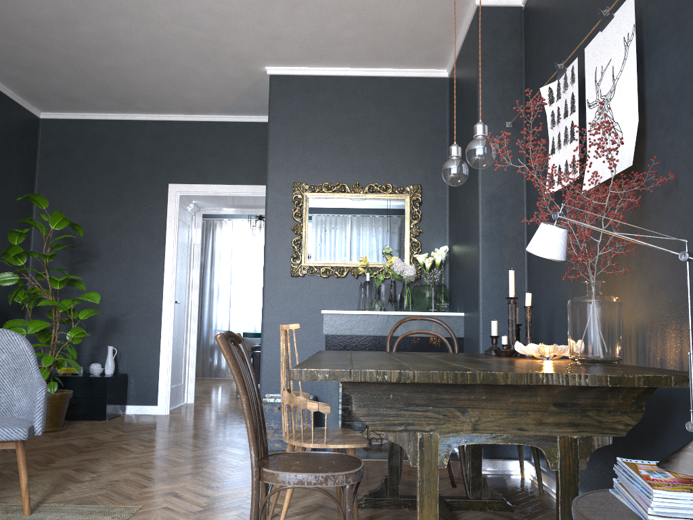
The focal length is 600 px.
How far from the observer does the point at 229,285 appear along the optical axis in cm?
1054

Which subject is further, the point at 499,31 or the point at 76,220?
the point at 76,220

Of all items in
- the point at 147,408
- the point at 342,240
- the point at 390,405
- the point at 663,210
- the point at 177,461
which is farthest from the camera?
the point at 147,408

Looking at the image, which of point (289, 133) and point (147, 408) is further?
point (147, 408)

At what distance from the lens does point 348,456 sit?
6.69 ft

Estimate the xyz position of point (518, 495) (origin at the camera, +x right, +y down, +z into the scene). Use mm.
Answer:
(881, 1162, 3081)

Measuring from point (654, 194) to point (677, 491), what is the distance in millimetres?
1346

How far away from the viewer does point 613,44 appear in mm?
2329

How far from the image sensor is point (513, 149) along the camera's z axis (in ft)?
12.5

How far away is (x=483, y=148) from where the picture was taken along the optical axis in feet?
7.11

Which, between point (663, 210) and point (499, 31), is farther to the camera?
point (499, 31)

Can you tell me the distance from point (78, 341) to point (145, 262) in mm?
1256

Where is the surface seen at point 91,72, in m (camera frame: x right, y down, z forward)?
(-2.19, -1.69, 5.14)

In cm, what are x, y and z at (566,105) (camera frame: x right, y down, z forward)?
(104, -77, 282)

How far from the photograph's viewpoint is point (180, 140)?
6123mm

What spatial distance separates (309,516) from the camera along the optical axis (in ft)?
8.79

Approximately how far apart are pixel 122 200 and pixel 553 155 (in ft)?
14.8

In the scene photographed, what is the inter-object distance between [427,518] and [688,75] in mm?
1634

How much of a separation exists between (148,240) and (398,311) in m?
3.04

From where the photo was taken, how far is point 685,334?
1.97 metres

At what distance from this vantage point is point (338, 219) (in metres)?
4.85

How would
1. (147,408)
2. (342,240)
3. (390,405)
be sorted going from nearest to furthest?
(390,405) < (342,240) < (147,408)

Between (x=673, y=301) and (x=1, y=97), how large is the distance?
5.70 m
